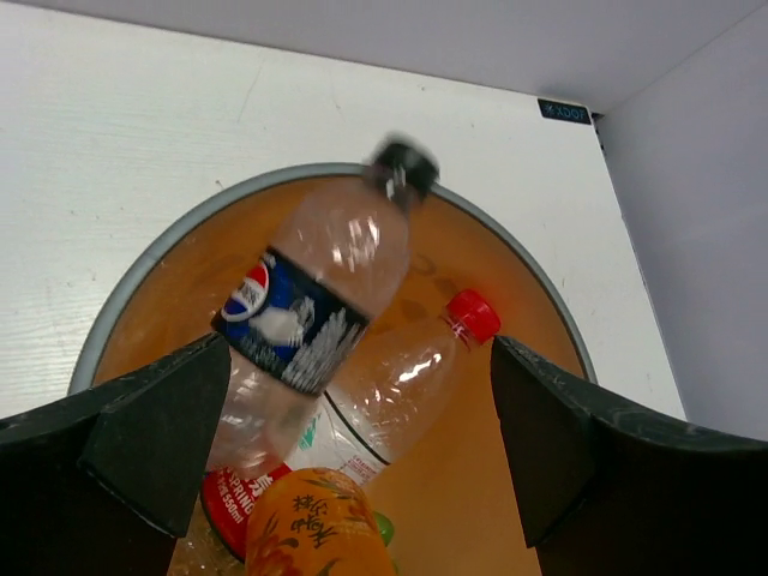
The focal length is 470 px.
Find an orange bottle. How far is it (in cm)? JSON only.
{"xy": [310, 525], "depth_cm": 19.7}
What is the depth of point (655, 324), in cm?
67.8
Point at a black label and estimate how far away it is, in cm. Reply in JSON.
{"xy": [283, 321], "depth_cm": 19.9}
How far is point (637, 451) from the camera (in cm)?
6.4
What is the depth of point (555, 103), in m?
0.717
